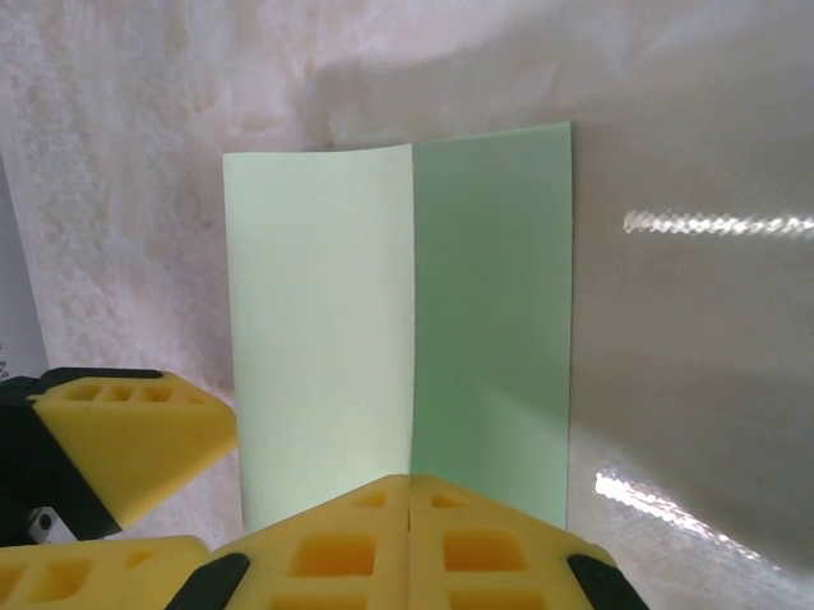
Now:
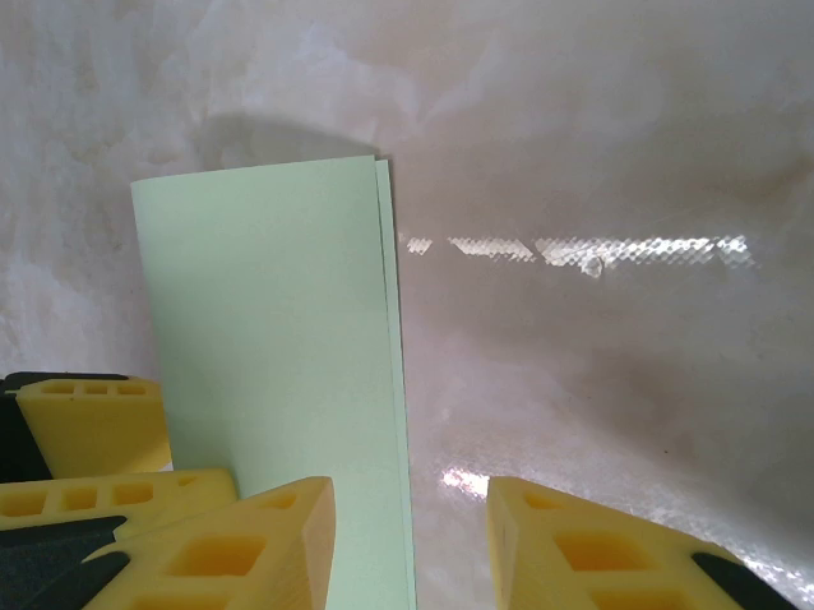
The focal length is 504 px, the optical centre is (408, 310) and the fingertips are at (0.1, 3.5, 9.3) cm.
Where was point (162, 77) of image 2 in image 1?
[259, 25]
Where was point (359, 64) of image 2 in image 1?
out of view
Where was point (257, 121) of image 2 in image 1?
[377, 73]
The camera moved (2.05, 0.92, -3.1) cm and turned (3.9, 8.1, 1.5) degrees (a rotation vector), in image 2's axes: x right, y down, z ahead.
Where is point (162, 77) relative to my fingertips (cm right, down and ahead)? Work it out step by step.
In image 1: (259, 25)
Lens distortion: small
Without the rotation = (259, 25) rotated by (-3.9, -8.1, -1.5) degrees = (177, 60)
Disparity in y = 60 - 77 = -17 px
Pixels from centre = 60 - 310 = -250 px
Depth = (focal length * move down - pixels from centre * move ahead) / disparity = (504 * 0.92 - (-250) * (-3.1)) / (-17) = (463.68 - 775) / (-17) = -311.32 / (-17) = 18.3 cm
Right of the camera: about -9.1 cm
Down from the camera: about -8.6 cm
Offset = (right, down, depth) - fingertips = (-9.1, -8.6, 18.3) - (0.1, 3.5, 9.3) = (-9.2, -12.1, 9.0) cm
Is that point where the fingertips would close? no
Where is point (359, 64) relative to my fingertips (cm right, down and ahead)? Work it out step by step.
In image 1: out of view, so can't triangulate
Depth by eye: about 12.7 cm
Right of the camera = (x - centre x) * depth / focal length = (359 - 408) * 12.7 / 504 = -1.2 cm
Down from the camera = (y - centre y) * depth / focal length = (64 - 310) * 12.7 / 504 = -6.2 cm
Offset = (right, down, depth) - fingertips = (-1.2, -6.2, 12.7) - (0.1, 3.5, 9.3) = (-1.3, -9.7, 3.4) cm
Is that point where the fingertips would close? no
